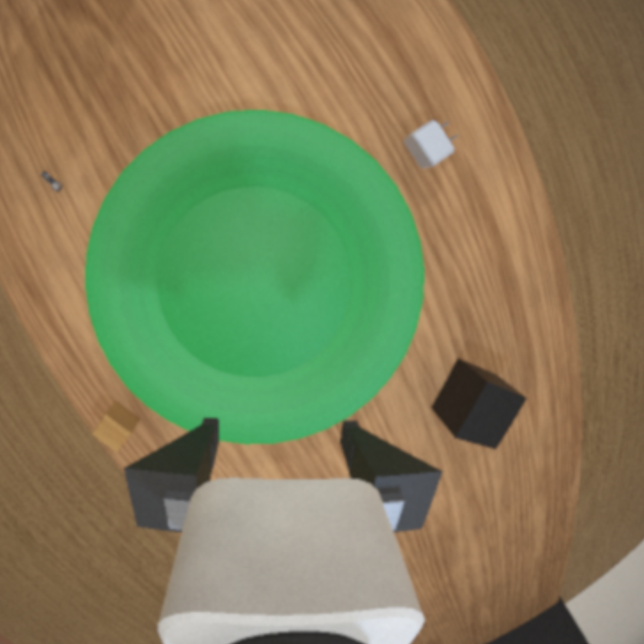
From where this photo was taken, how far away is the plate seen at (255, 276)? 0.277 meters
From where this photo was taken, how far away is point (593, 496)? 1.890 meters
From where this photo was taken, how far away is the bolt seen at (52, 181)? 0.224 meters
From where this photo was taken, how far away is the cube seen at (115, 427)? 0.268 meters
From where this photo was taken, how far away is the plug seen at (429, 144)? 0.248 meters
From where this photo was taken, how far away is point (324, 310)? 0.293 meters
